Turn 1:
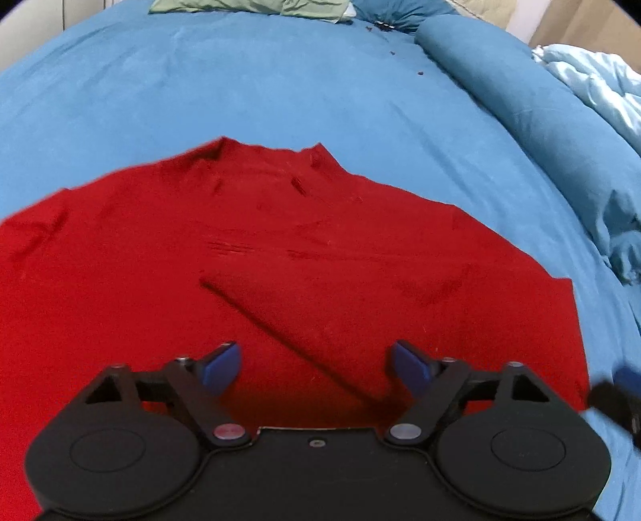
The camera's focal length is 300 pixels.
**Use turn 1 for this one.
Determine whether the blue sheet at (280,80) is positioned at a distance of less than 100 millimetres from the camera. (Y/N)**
N

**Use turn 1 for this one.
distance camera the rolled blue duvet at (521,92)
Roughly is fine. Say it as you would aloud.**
three hundred eighty millimetres

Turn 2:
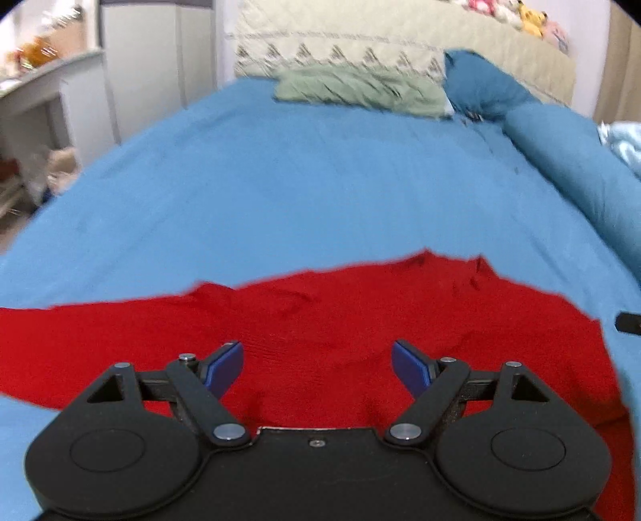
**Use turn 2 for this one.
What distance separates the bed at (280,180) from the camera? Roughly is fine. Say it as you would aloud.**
four hundred sixty-seven millimetres

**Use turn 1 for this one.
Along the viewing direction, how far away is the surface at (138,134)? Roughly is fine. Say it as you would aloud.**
two hundred thirteen millimetres

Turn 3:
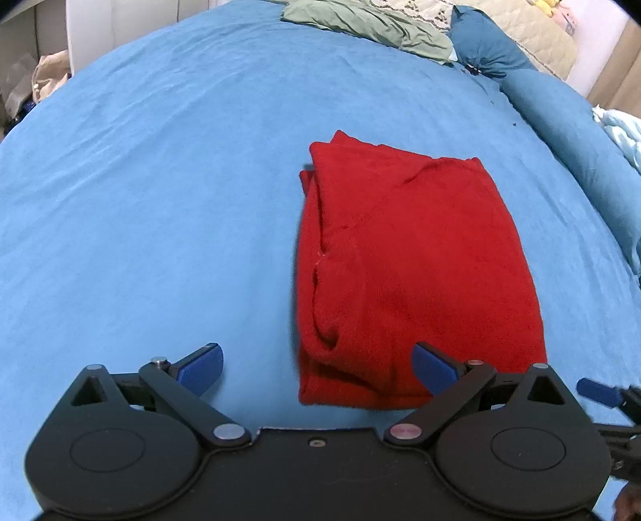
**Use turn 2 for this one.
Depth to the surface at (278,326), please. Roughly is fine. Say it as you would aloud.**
two hundred sixty-four millimetres

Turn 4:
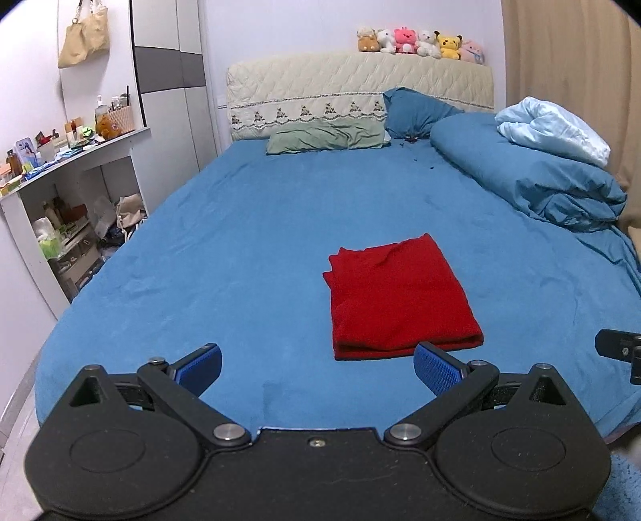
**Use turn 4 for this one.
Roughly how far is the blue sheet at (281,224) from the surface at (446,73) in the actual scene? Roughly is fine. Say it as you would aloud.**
one thousand six hundred eighty millimetres

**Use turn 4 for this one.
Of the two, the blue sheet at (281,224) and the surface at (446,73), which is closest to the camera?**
the blue sheet at (281,224)

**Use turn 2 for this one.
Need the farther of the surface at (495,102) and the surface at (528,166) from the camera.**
the surface at (495,102)

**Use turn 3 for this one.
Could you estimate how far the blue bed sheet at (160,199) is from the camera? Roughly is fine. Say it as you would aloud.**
two hundred sixteen millimetres

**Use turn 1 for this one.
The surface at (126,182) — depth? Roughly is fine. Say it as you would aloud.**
one hundred seventy-six millimetres

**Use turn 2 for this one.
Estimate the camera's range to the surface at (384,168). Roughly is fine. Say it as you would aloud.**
five hundred thirty millimetres

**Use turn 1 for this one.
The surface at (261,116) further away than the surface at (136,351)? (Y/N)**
Y

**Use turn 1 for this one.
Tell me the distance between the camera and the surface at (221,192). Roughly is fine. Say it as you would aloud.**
one hundred ninety-one millimetres

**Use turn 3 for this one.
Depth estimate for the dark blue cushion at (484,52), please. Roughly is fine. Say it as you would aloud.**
eight hundred fifty-seven millimetres

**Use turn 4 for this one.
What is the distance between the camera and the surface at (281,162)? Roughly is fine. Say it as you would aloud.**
one thousand two hundred eighty-three millimetres

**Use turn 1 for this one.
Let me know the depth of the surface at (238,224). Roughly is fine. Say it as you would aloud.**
one hundred eighty millimetres

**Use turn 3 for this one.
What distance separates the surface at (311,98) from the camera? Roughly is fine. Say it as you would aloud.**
three hundred seventy-one millimetres

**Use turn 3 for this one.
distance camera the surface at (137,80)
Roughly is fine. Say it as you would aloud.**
three hundred eighteen millimetres

